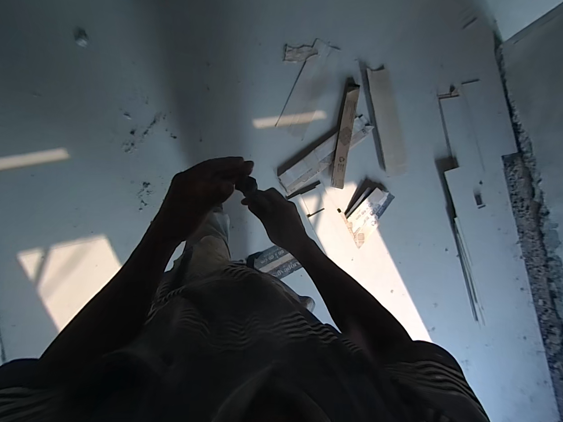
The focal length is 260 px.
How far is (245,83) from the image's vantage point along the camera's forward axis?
138.3 centimetres

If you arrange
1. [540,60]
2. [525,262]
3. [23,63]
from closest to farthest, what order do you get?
[23,63], [540,60], [525,262]

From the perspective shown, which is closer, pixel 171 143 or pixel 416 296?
pixel 171 143

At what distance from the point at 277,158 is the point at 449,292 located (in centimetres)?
130.0

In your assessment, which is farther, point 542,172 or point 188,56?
point 542,172

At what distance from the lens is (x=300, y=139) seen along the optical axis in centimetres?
139.7

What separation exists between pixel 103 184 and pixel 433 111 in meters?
1.884

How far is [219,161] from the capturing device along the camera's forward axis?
34.2 centimetres

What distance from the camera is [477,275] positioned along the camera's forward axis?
153.2 centimetres

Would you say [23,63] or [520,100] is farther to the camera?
[520,100]

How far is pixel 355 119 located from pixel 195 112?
2.838 feet

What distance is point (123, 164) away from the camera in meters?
1.237

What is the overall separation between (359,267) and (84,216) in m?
1.405

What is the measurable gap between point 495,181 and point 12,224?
261.5 centimetres

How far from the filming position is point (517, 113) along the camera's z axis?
160.7 centimetres

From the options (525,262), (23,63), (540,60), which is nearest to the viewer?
(23,63)

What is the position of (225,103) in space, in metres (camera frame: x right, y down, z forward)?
(-0.294, -0.572, 1.363)

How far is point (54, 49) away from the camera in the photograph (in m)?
1.230

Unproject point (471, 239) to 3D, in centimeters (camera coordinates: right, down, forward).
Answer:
(114.7, 17.1, 153.0)

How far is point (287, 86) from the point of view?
1.412 metres

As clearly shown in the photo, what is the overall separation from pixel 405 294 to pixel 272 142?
1.151 metres

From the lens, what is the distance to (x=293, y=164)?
4.548 feet

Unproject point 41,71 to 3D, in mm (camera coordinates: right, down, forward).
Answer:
(-1139, -662, 1223)
